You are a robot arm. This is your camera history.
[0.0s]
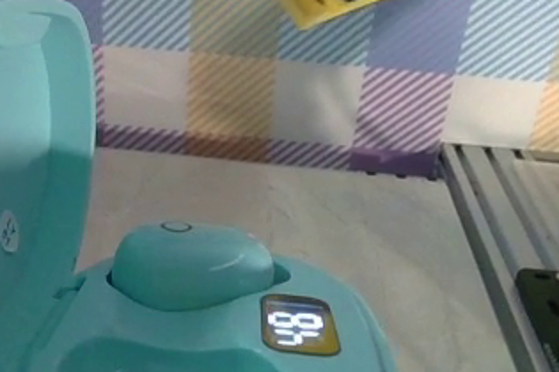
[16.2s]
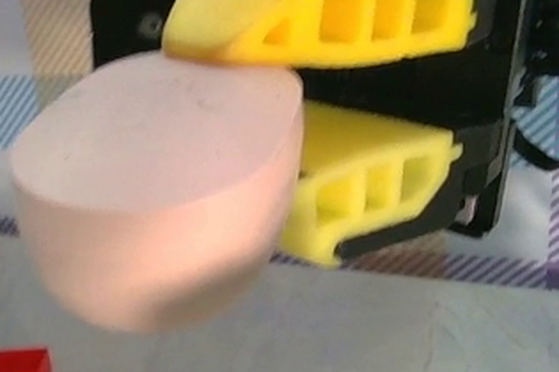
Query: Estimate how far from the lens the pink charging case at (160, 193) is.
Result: 9.0 cm
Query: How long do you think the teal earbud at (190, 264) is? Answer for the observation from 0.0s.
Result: 2.0 cm
